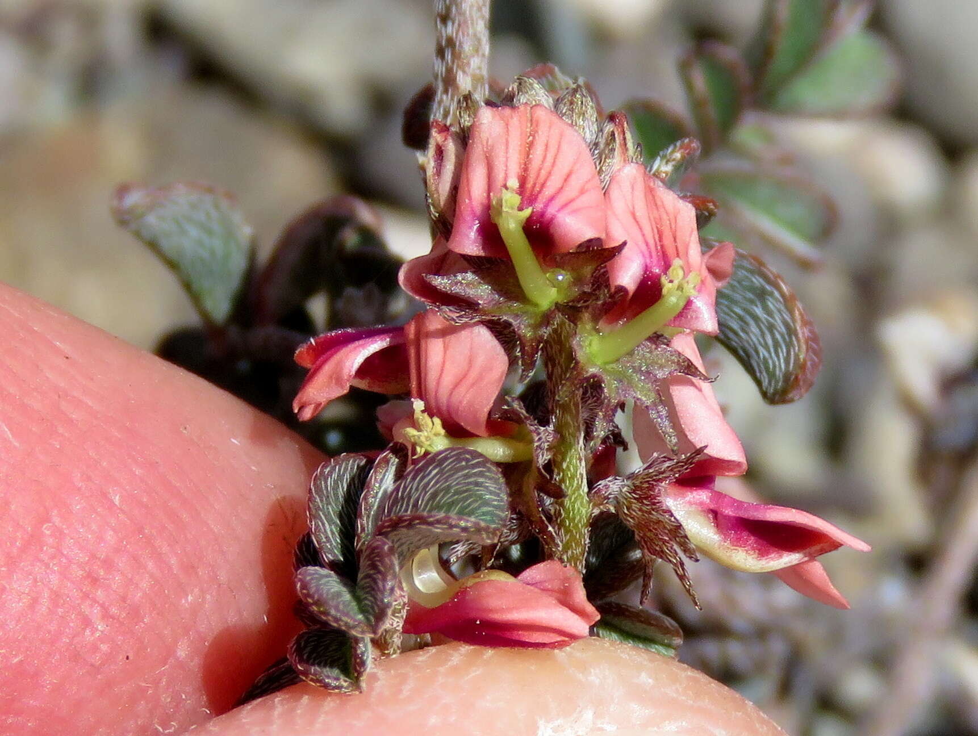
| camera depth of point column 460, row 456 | 1.8 inches |
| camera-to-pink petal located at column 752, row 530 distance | 1.8 inches |
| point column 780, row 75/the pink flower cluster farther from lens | Point column 780, row 75 |
